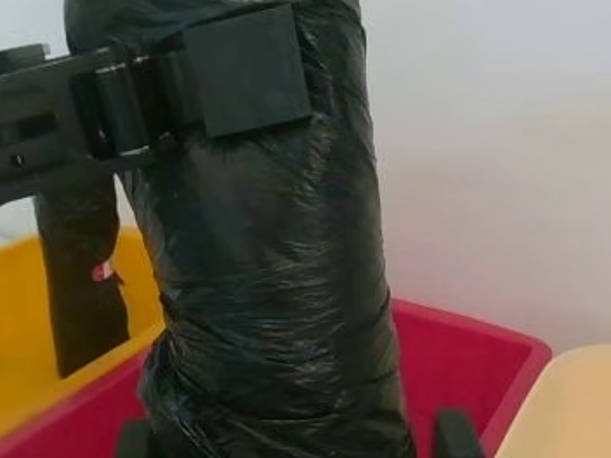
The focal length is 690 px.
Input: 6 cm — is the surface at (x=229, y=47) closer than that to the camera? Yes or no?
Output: No
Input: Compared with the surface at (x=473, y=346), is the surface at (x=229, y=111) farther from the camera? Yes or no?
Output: No
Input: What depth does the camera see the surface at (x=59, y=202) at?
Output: I'd say 38.7 cm.
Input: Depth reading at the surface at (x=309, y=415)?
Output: It's roughly 13.0 cm from the lens.
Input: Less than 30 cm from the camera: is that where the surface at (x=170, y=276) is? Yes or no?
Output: Yes
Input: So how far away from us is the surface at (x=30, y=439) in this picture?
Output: I'd estimate 28.0 cm.
